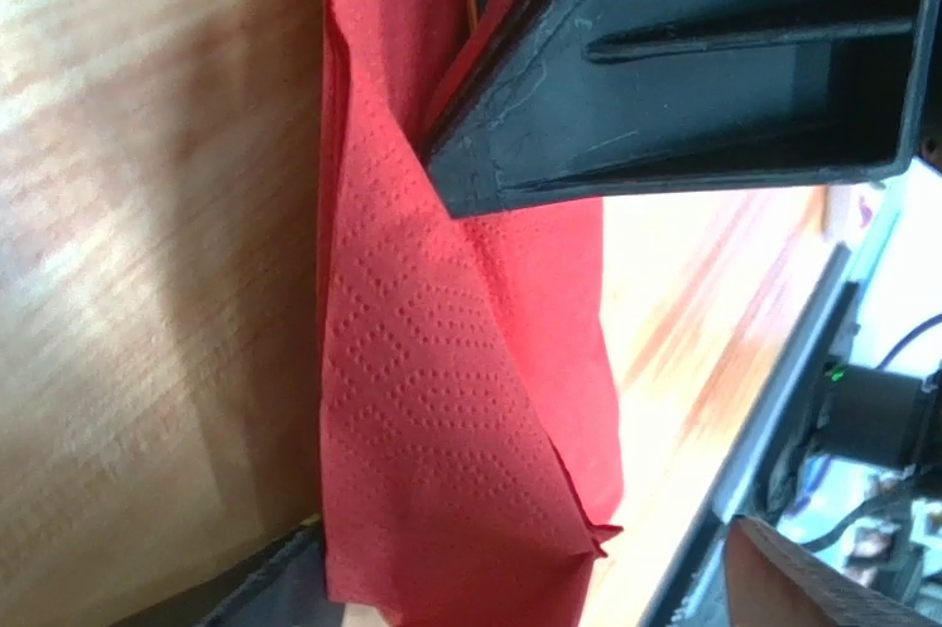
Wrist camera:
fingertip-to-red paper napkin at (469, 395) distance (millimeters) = 34
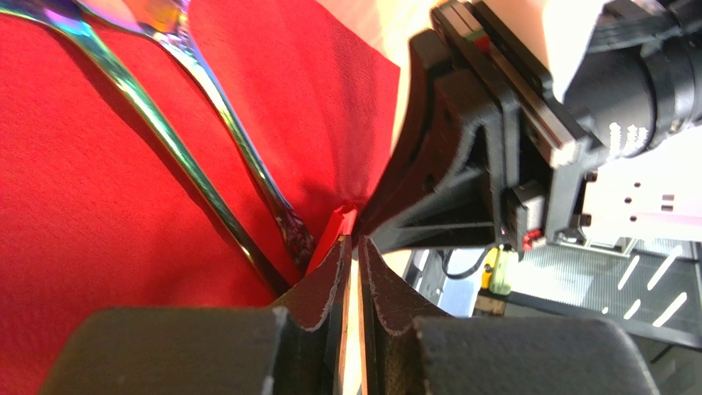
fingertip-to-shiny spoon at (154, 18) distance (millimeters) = 102
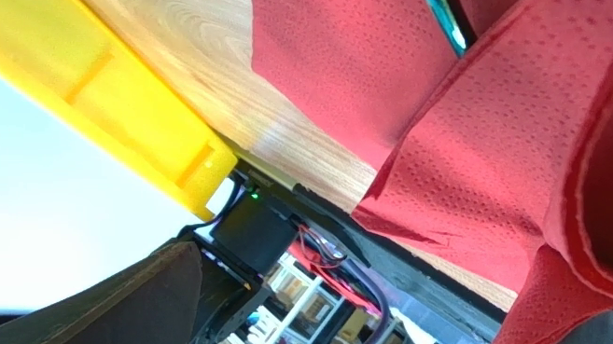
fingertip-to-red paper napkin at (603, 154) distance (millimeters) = 77
